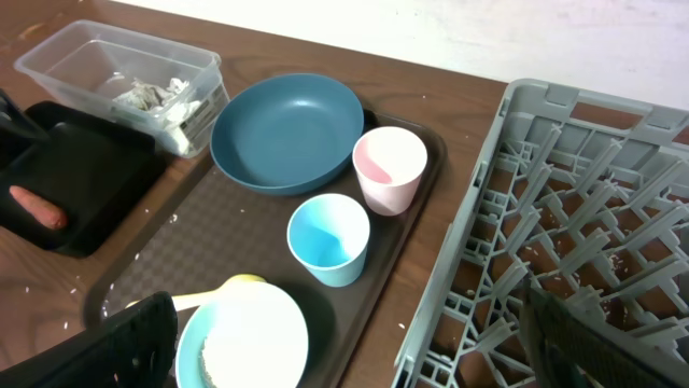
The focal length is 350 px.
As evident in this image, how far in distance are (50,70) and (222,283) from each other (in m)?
0.47

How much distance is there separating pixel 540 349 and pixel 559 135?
385mm

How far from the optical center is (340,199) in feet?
1.10

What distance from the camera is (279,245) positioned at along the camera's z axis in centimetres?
40.9

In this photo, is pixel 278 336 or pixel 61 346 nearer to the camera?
pixel 61 346

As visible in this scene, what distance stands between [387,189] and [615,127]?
0.855 feet

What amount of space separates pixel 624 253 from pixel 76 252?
60.9 cm

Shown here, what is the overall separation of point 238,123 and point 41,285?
0.31m

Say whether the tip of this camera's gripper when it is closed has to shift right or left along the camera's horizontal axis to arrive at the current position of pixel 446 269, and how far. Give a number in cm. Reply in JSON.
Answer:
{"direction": "right", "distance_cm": 8.3}

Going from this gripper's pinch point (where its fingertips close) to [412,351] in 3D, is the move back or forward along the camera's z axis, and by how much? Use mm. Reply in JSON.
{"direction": "forward", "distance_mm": 150}

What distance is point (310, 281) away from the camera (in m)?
0.38

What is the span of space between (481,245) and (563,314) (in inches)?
12.19

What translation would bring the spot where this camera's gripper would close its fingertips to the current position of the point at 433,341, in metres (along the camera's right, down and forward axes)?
(0.088, 0.106, 0.236)

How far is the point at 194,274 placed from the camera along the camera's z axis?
1.317ft

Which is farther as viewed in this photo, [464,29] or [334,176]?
[464,29]

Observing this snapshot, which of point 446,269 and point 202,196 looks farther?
point 202,196

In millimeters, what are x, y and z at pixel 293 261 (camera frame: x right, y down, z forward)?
(-54, 78, 396)

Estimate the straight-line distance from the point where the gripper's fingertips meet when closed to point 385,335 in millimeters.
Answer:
273

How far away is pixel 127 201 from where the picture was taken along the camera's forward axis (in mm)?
455

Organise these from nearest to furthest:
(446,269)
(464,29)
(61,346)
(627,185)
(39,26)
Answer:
1. (61,346)
2. (446,269)
3. (627,185)
4. (464,29)
5. (39,26)

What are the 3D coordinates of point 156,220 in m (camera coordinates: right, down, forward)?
(-0.237, 0.036, 0.447)

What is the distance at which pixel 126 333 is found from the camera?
0.07m

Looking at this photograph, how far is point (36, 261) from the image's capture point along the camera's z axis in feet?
1.44

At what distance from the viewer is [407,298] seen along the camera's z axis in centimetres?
36.0

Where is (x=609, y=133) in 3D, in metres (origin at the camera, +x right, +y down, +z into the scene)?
(0.292, -0.064, 0.376)

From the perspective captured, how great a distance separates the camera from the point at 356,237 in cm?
35.8

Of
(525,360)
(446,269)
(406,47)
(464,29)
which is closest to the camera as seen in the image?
(446,269)
